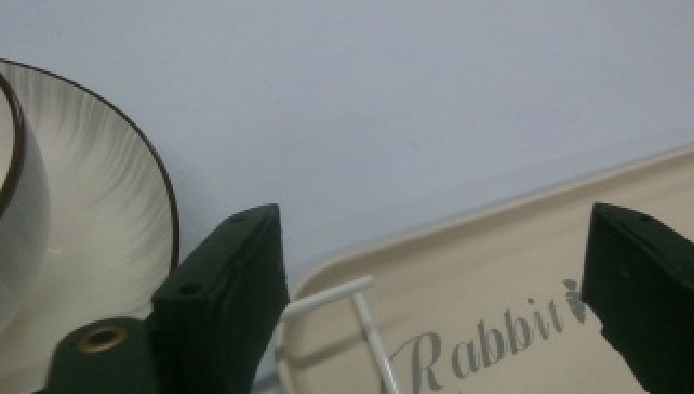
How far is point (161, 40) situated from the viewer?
25.0 centimetres

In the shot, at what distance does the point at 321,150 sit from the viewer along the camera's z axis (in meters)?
0.223

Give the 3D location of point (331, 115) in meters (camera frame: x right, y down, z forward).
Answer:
(-0.007, -0.041, 0.238)

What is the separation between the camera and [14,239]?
11.1cm

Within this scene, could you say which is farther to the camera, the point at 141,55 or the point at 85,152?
the point at 141,55

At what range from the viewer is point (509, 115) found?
0.260m

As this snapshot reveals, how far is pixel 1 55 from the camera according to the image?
0.745 ft

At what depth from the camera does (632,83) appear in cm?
30.2

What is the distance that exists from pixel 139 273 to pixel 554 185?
0.632ft

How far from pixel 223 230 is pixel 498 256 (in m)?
0.142

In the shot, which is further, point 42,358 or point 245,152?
point 245,152

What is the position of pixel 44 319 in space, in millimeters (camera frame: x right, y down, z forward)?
(-95, 39, 155)

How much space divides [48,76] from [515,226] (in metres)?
0.198

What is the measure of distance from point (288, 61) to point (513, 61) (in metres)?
0.143

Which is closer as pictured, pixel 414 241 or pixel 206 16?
pixel 414 241

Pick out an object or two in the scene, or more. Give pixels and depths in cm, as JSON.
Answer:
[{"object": "saucer", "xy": [104, 215], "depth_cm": 17.5}, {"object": "thin white stick", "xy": [390, 373], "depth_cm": 16.0}]

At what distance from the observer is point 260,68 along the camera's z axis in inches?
9.83

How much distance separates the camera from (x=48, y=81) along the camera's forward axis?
18.4cm
